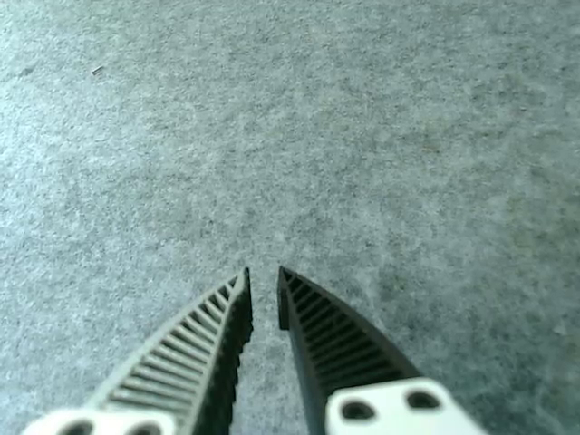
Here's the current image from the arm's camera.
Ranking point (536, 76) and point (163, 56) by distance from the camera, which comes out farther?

Point (163, 56) is more distant.

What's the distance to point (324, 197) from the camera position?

0.189m from the camera.

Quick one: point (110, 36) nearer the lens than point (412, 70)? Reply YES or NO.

NO

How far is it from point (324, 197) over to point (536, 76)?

Close to 0.114m.

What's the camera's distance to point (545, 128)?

Around 0.179m.

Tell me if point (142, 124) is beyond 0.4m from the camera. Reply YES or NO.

NO

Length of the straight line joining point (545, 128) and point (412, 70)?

Close to 0.068m.

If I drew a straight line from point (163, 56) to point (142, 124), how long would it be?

My estimate is 0.052m.

